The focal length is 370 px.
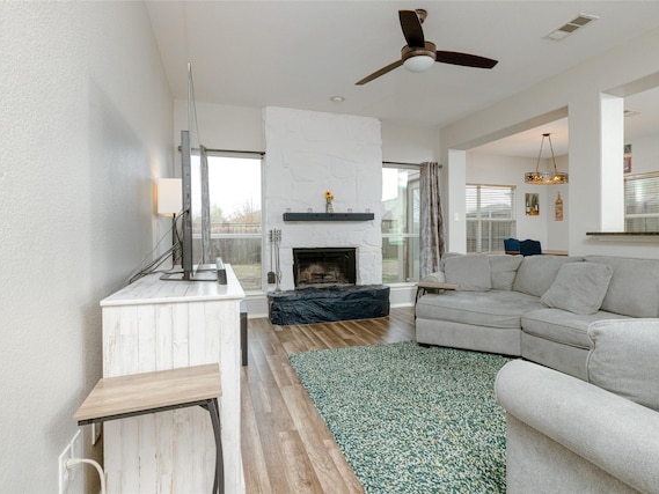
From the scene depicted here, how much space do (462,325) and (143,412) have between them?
2.85m

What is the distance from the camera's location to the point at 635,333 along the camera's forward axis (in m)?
0.91

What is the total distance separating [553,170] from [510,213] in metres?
1.36

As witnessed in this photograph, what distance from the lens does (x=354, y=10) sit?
2754 mm

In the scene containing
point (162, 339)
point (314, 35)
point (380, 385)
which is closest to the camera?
point (162, 339)

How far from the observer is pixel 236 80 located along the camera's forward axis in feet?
13.4

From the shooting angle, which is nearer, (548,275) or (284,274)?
(548,275)

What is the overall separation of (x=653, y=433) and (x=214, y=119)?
16.6ft

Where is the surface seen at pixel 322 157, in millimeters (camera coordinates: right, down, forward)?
(-91, -1243, 5184)

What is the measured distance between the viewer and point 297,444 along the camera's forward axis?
1.93m

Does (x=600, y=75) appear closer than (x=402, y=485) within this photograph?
No

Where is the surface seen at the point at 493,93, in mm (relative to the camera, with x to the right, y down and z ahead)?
(1947, -1821, 4310)

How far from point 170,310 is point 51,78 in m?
0.79

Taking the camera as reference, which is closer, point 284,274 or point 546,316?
point 546,316

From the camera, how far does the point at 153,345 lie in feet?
4.35

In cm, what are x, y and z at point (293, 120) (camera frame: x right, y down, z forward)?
(-48, -170, 501)

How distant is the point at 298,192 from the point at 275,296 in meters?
1.46

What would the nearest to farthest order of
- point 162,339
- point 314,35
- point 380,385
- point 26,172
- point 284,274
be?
point 26,172 < point 162,339 < point 380,385 < point 314,35 < point 284,274

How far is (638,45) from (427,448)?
366 cm

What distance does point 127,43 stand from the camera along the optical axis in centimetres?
216

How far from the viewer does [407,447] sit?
184 centimetres

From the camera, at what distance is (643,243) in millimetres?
3081

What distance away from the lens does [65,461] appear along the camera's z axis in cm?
115
